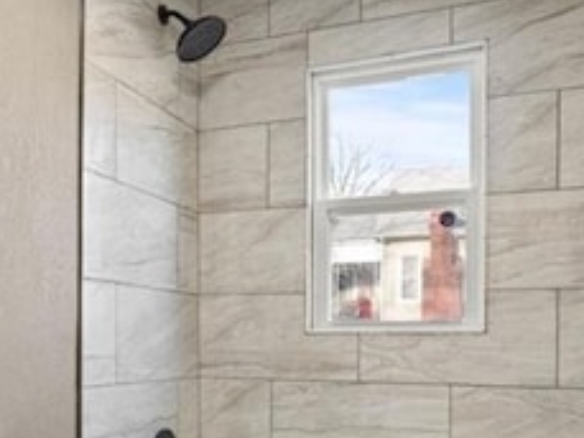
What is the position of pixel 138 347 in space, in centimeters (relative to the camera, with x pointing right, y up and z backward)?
(-50, -42, -251)

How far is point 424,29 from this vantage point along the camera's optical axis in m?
2.88

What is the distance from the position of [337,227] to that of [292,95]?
51 cm

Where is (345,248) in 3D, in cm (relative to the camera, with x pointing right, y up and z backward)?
(18, -12, -292)

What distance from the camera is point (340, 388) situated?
2.79 metres

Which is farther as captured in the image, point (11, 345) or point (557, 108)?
point (557, 108)

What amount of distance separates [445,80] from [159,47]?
3.25ft

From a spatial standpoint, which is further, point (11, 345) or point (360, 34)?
point (360, 34)

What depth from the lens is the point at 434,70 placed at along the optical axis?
290 centimetres

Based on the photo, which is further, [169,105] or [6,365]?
[169,105]

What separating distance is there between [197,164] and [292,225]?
0.45 m

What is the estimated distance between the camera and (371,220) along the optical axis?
2920 millimetres

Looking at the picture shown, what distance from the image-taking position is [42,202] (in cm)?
208

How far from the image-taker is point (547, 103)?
2722 millimetres

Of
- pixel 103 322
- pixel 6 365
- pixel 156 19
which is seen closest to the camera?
pixel 6 365

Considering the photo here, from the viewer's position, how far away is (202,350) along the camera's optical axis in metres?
2.96

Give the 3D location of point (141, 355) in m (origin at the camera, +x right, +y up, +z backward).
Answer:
(-0.50, -0.45, -2.53)

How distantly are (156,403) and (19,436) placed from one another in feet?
2.46

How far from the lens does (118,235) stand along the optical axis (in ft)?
8.01

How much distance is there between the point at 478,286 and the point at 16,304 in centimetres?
153

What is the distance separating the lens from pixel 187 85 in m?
3.00

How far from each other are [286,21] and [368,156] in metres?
0.58

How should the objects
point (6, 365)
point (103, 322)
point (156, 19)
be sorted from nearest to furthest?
point (6, 365), point (103, 322), point (156, 19)
